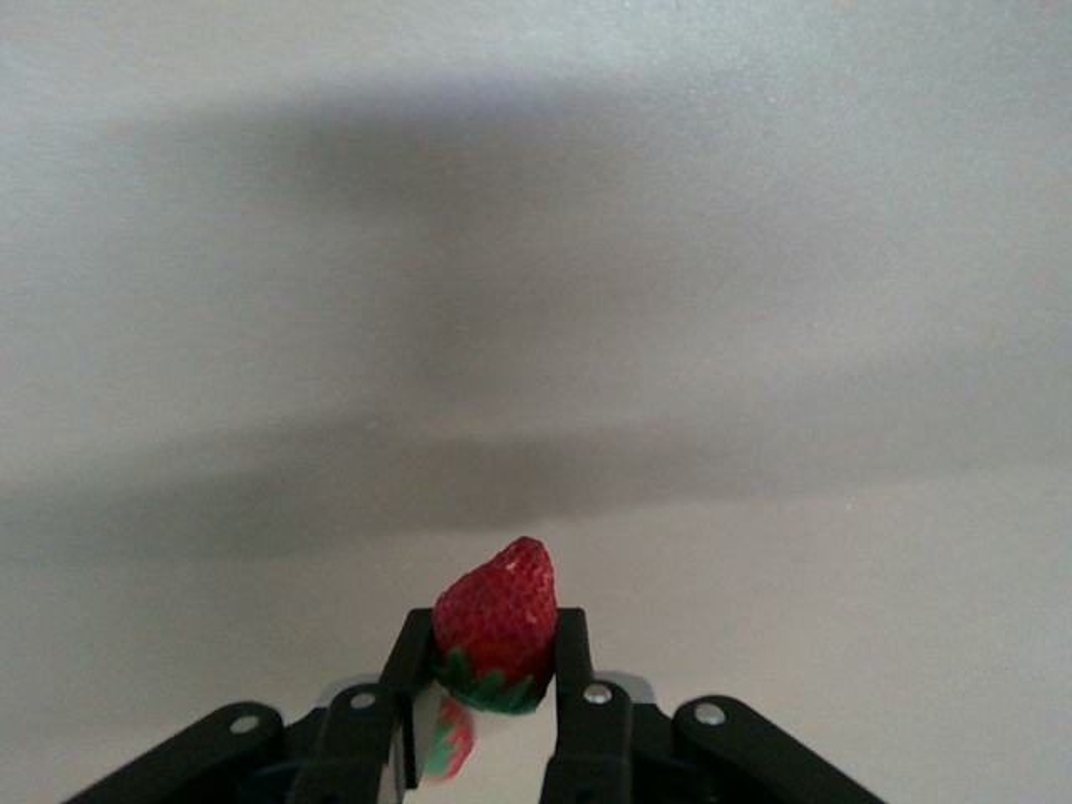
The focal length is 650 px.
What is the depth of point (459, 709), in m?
0.276
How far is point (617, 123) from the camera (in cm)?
17.8
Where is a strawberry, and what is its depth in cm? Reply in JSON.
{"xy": [493, 620], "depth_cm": 14.3}
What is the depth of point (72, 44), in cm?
16.9
